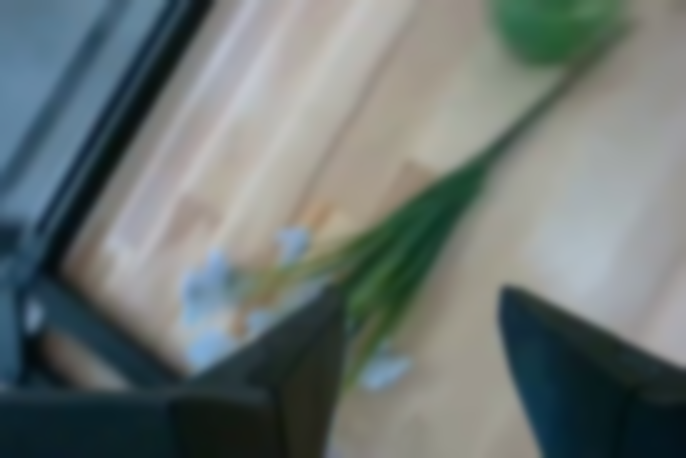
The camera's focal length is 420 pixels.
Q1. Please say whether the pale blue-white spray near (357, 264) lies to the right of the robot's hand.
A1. no

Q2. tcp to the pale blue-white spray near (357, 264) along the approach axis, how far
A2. 14.4 cm

